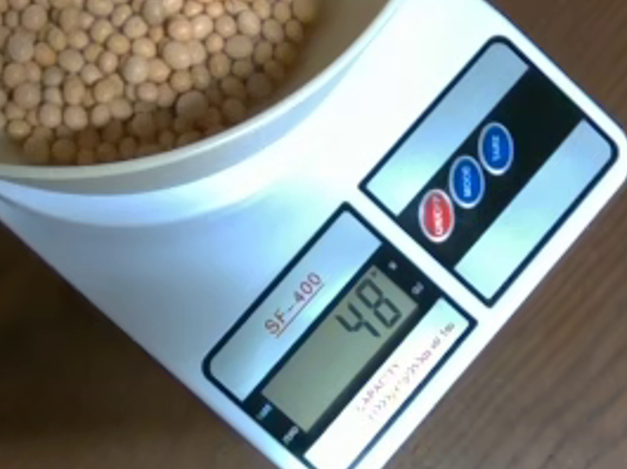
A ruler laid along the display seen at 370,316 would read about 5.2 cm.
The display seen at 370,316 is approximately 2.0 cm in width.
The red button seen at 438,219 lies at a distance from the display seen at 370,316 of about 3.8 cm.
